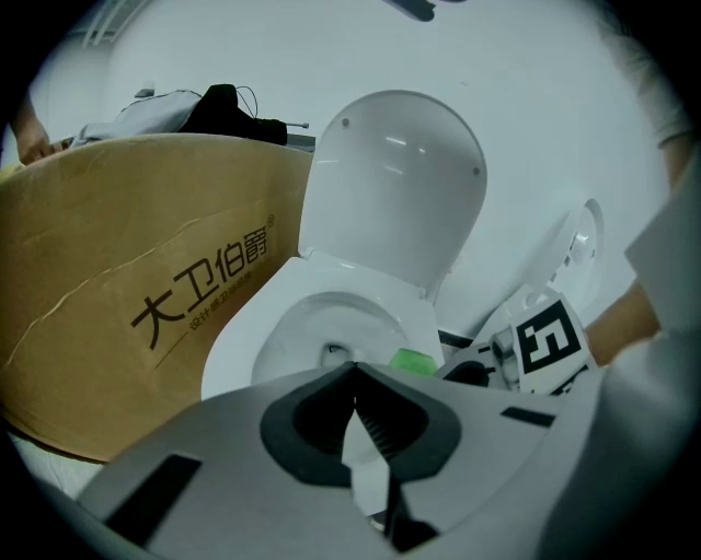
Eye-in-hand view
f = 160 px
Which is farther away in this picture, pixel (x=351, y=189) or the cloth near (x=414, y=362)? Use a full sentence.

In terms of distance to the camera, between pixel (x=351, y=189) and the cloth near (x=414, y=362) the larger belongs to pixel (x=351, y=189).

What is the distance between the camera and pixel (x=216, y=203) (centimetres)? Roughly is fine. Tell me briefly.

Looking through the camera, pixel (x=216, y=203) is about 21 cm away.

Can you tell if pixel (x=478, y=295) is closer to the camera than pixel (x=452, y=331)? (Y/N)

Y

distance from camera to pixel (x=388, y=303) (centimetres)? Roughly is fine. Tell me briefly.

The distance from the camera to pixel (x=388, y=303) is 35 cm.

